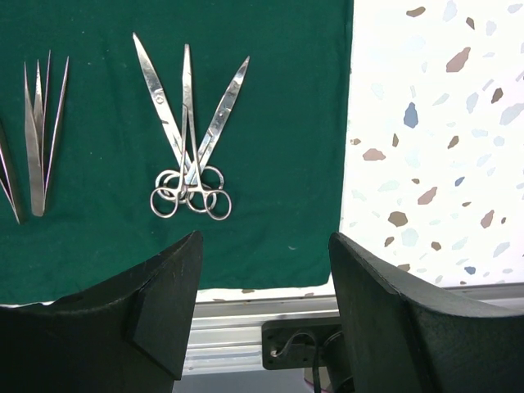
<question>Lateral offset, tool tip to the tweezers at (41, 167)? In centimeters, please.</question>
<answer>Left 18.6 centimeters</answer>
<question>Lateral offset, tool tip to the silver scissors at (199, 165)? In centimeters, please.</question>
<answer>Left 5.7 centimeters</answer>
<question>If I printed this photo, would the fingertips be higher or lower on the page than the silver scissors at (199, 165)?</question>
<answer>Lower</answer>
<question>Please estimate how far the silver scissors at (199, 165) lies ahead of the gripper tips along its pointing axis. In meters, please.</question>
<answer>Approximately 0.115 meters</answer>
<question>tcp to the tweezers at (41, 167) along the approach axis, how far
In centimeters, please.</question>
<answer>Approximately 10.8 centimeters</answer>
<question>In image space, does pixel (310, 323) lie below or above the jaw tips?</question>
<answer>Below</answer>
